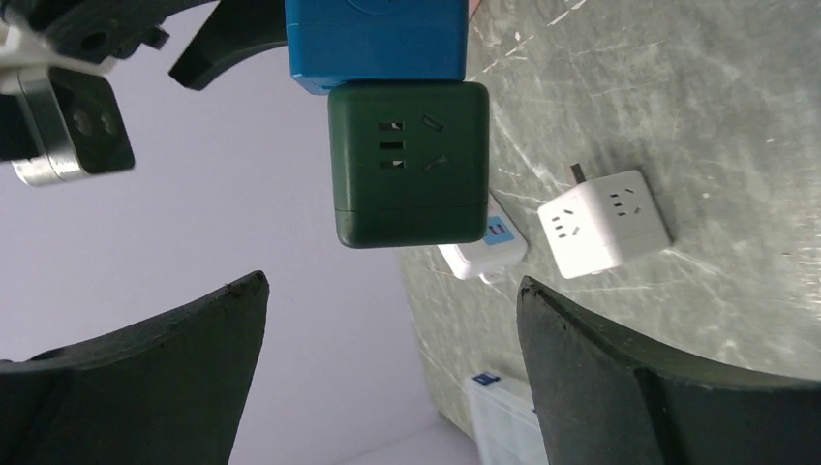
Input: For my lab report, what is the width of the dark green cube plug at (409, 126)?
Output: 5.5 centimetres
Input: What's the straight distance from the white plug at (602, 225) over to the blue cube at (357, 39)?
Output: 19.6 centimetres
Input: Out of the dark green cube plug at (409, 126) and the white plug at (602, 225), which is closer in?
Output: the dark green cube plug
